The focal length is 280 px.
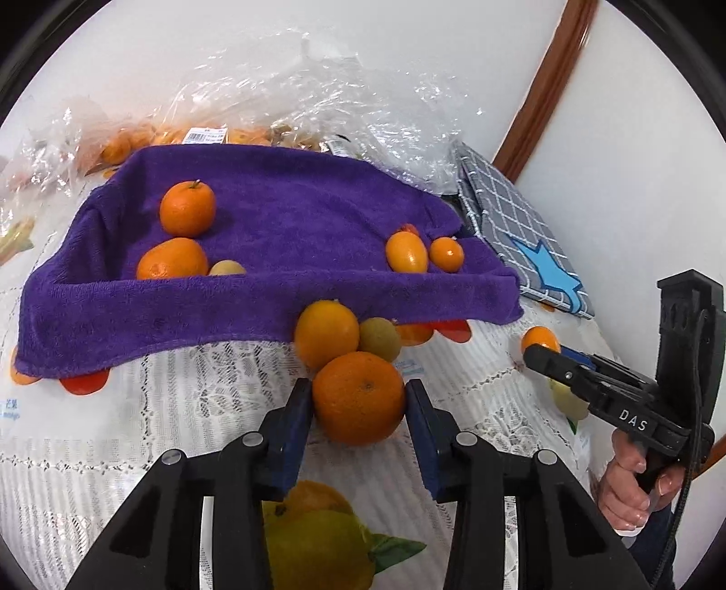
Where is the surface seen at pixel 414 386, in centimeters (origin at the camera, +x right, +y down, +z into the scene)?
(2.3, 3.0, 11.2)

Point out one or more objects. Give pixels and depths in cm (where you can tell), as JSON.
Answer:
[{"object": "purple towel", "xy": [282, 218], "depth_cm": 21.7}, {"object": "round orange", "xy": [359, 398], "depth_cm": 10.4}, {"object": "lace tablecloth", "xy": [182, 409]}]

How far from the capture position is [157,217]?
6.51 inches

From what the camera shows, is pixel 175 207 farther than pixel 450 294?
No

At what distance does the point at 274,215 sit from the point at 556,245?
47.7 centimetres

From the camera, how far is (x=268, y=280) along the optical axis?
0.403ft

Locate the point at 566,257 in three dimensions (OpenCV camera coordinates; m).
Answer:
(0.374, -0.103, 0.394)

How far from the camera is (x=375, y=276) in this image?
15.0 cm

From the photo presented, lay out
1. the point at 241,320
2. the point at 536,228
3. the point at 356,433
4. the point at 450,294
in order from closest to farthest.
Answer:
1. the point at 356,433
2. the point at 241,320
3. the point at 450,294
4. the point at 536,228

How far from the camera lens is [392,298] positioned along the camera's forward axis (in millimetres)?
163

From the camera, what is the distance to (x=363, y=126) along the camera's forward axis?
1.008 ft

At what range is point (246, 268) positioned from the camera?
16.5 centimetres

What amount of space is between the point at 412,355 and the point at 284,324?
8.3cm

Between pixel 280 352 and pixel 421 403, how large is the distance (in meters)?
0.08

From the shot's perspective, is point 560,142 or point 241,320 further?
point 560,142

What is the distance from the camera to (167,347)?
0.383ft

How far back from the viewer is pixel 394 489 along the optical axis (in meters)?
0.11

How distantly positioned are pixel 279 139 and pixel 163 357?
31.3 centimetres
